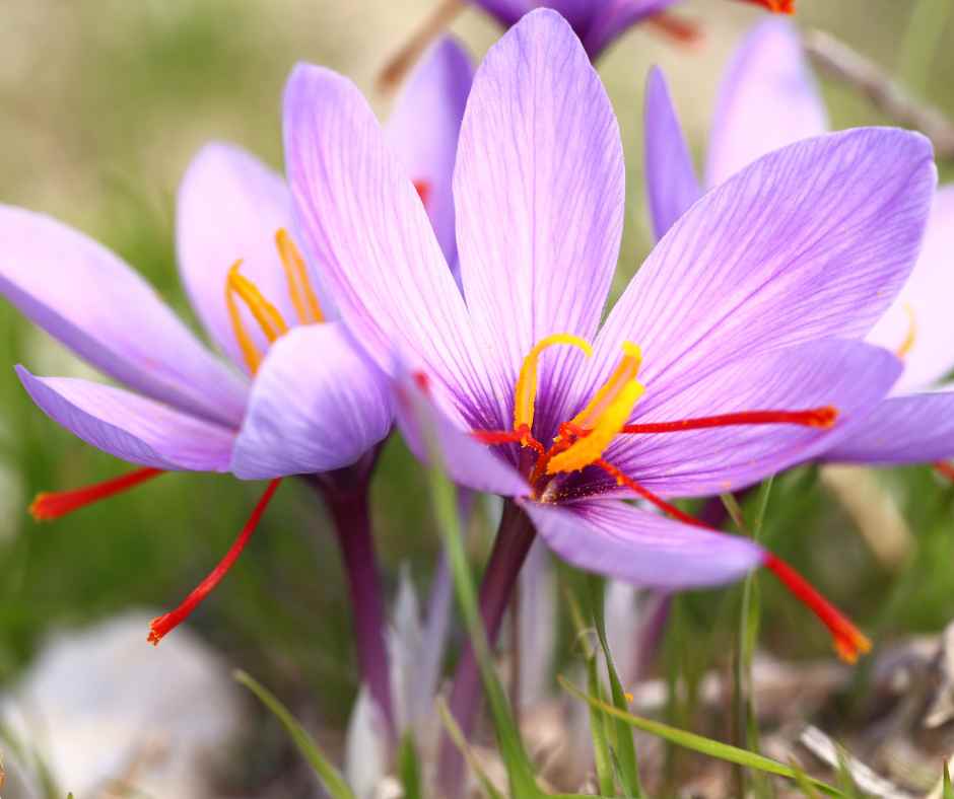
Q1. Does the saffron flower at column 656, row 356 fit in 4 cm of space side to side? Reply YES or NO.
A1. NO

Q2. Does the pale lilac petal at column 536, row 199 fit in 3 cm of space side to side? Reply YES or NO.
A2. YES

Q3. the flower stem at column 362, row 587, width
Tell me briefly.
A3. 0.3 cm wide.

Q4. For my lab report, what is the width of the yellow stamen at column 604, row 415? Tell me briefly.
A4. About 0.4 cm across.

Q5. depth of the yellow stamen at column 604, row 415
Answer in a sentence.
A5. The camera is 15.3 cm from the yellow stamen at column 604, row 415.

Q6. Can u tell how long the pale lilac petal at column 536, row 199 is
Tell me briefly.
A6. 3.7 cm, roughly.

